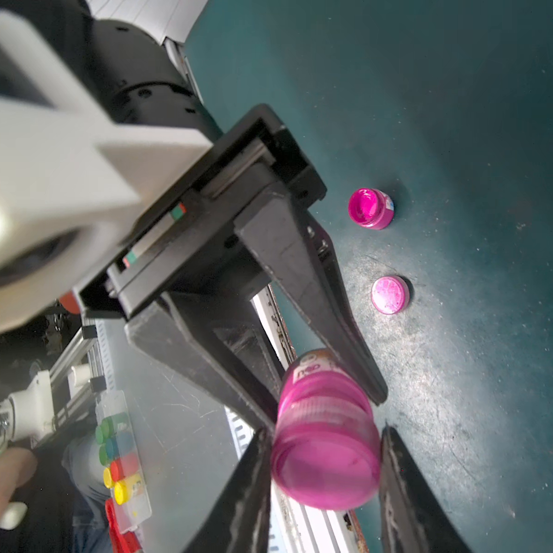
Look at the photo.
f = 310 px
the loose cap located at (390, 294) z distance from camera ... 278 mm
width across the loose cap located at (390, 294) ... 34 mm
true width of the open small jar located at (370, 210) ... 41 mm
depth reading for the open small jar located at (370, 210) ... 274 mm
